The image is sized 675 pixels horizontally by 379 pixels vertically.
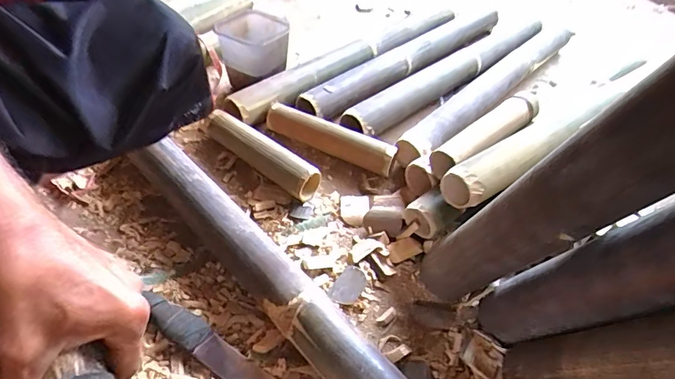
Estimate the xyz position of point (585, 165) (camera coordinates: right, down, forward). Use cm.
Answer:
(17.2, -1.6, 30.6)

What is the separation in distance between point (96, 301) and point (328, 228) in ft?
1.28

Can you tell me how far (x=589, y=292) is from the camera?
368 millimetres

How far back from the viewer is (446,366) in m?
0.51

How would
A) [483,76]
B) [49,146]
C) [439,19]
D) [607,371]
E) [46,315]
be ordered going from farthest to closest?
[439,19]
[483,76]
[49,146]
[607,371]
[46,315]

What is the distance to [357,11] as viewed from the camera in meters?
1.13

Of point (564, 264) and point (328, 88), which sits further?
point (328, 88)

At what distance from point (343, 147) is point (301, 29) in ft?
1.72

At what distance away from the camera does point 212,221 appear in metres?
0.56

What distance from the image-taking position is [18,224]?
0.26 metres

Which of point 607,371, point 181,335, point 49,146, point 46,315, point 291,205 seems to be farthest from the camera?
point 291,205

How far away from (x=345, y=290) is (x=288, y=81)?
0.41 metres

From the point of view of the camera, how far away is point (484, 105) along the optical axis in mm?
816

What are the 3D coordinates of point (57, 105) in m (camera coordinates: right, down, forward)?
(-0.242, -0.073, 0.382)

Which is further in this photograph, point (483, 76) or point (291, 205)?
point (483, 76)

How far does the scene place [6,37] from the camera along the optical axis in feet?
1.18

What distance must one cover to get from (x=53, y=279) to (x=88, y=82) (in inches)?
8.10

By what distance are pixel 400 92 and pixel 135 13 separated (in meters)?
0.51

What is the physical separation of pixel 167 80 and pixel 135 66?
3.0 centimetres

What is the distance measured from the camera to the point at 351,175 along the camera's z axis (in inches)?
28.58

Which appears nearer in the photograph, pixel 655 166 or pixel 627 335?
pixel 655 166

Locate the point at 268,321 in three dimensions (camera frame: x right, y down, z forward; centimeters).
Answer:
(-8.1, 15.7, 52.5)

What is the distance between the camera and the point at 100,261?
29.7 centimetres
